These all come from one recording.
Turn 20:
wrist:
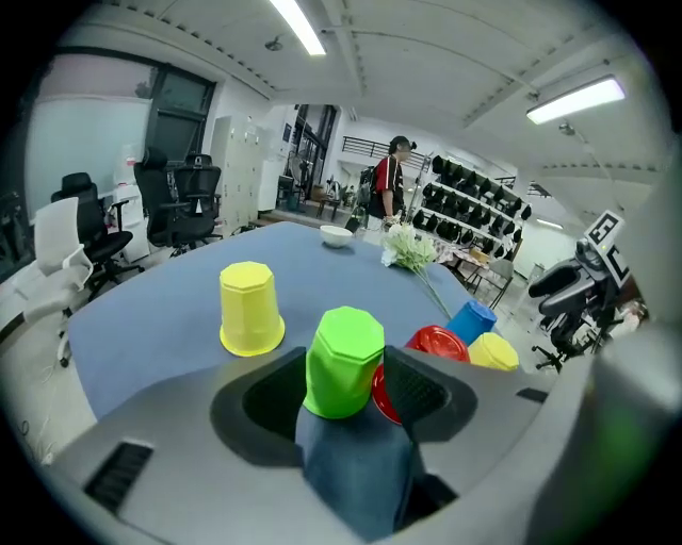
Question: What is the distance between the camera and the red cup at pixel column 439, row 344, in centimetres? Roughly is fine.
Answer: 11 cm

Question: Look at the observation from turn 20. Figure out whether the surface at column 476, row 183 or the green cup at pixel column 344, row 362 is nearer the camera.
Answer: the green cup at pixel column 344, row 362

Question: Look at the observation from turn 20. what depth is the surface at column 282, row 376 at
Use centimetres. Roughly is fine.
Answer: 6 cm

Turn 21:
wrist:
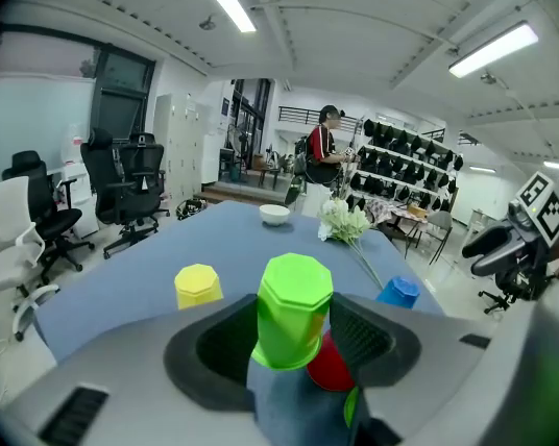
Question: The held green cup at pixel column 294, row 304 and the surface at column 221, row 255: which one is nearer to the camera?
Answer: the held green cup at pixel column 294, row 304

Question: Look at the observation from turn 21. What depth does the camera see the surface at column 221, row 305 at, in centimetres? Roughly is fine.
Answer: 7 cm

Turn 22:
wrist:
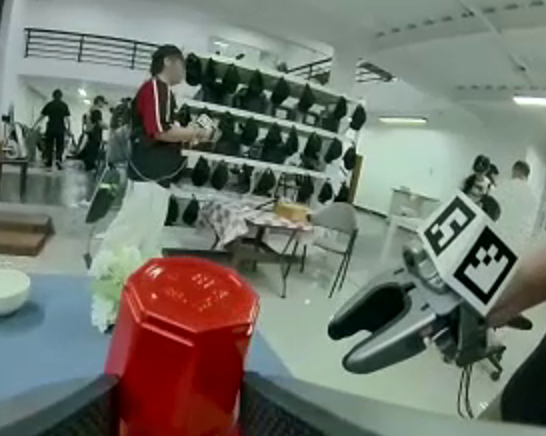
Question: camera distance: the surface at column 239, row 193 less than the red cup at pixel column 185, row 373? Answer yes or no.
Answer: no

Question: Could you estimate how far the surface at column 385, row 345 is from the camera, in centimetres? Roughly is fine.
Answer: 28 cm

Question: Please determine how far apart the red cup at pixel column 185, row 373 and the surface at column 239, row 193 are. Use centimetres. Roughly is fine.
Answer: 274 cm

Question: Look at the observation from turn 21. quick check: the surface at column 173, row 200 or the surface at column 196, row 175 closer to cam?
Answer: the surface at column 173, row 200

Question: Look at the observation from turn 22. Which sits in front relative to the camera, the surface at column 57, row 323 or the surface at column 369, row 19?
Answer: the surface at column 57, row 323

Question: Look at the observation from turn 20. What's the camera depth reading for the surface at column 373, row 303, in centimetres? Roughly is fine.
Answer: 28 cm

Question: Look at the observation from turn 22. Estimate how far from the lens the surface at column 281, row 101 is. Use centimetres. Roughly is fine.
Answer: 279 cm

